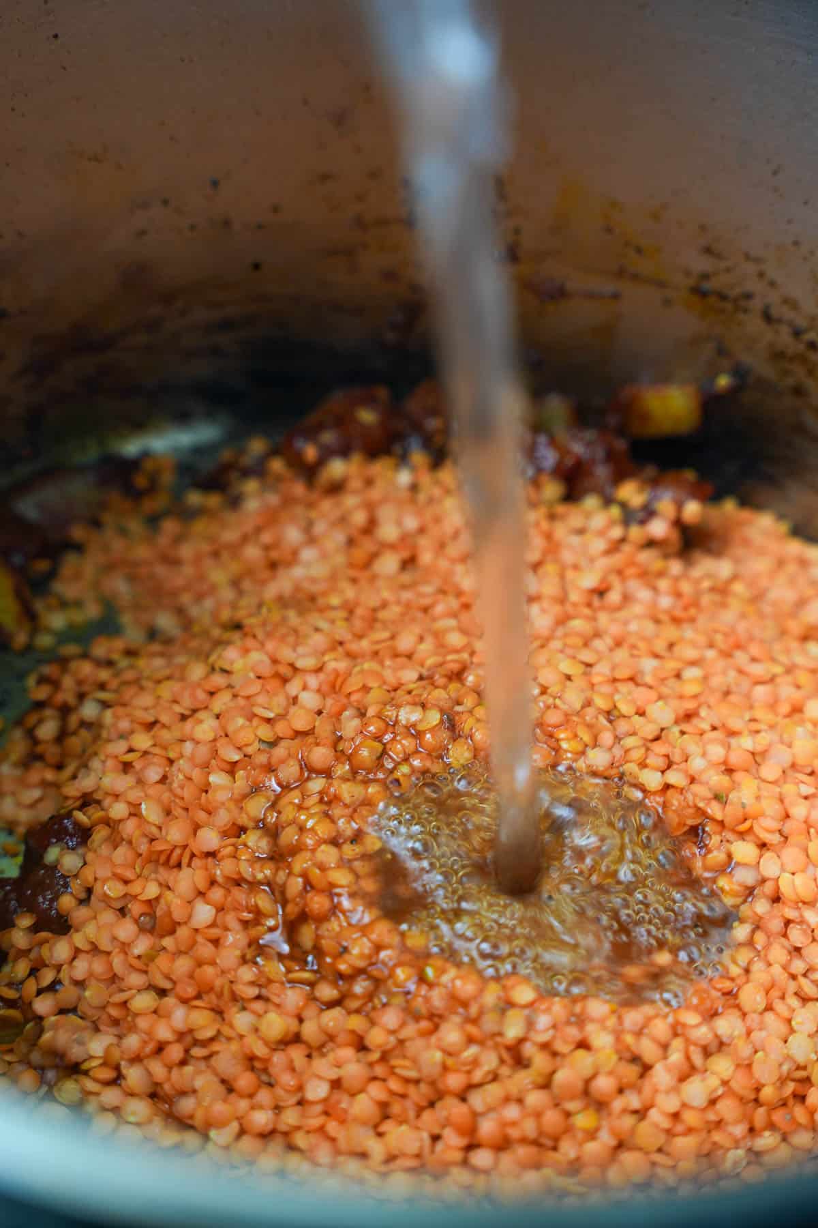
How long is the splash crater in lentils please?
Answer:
5.3 cm
